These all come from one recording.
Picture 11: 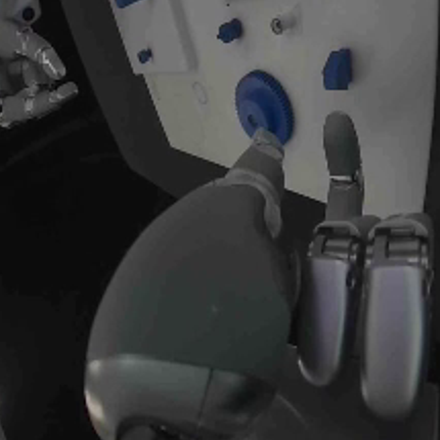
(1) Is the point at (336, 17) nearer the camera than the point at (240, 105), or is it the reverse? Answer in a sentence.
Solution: The point at (336, 17) and the point at (240, 105) differ in depth, and the closer of them is the point at (336, 17).
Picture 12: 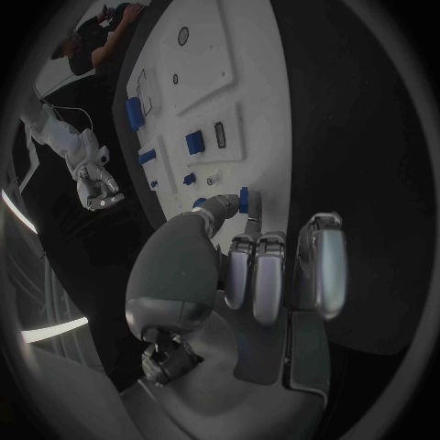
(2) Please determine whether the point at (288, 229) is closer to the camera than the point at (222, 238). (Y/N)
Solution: Y.
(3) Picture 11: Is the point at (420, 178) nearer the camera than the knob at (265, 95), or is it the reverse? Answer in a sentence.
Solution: The nearer to the camera, of the point at (420, 178) and the knob at (265, 95), is the point at (420, 178).
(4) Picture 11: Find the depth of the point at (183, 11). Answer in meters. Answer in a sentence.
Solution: The point at (183, 11) has a depth from the camera of 0.248 meters.
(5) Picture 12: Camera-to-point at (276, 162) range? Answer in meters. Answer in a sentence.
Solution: The image puts the point at (276, 162) at a depth of 0.113 meters.
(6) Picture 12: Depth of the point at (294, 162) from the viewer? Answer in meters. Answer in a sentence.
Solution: The estimated depth of the point at (294, 162) from the camera is 0.106 meters.
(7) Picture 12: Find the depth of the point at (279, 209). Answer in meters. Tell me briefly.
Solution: The point at (279, 209) sits 0.136 meters from the camera.
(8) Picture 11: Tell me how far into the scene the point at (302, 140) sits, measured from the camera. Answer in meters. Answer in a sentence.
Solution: Looking through the camera, the point at (302, 140) is about 0.224 meters away.
